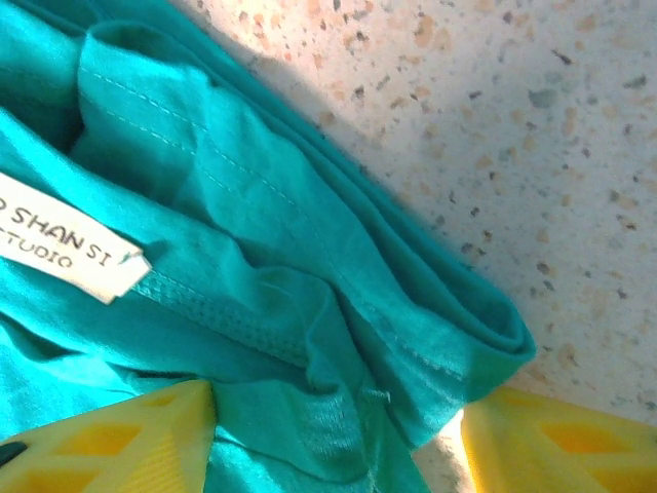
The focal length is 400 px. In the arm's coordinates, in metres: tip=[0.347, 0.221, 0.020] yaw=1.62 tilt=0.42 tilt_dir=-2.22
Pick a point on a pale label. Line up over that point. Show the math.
Pale label: pixel (67, 242)
Spot straight below the gripper: (336, 399)
Gap right in the picture ≈ -0.056 m
Gap up in the picture ≈ 0.038 m
Picture right, in the arm's axes = (cos(yaw), sin(yaw)) = (cos(1.62), sin(1.62)) = (-0.049, 0.999)
Picture up, in the arm's axes = (-sin(yaw), cos(yaw)) = (-0.999, -0.049)
Move = gap right · picture right + gap up · picture up = -0.056 · (-0.049, 0.999) + 0.038 · (-0.999, -0.049) = (-0.035, -0.058) m
Goal = tip + move = (0.347, 0.221) + (-0.035, -0.058) = (0.312, 0.163) m
Distance to move = √((-0.035)² + (-0.058)²) = 0.068 m
Lined up before moving (within 0.02 m)? 0.068 ≥ 0.02, so no
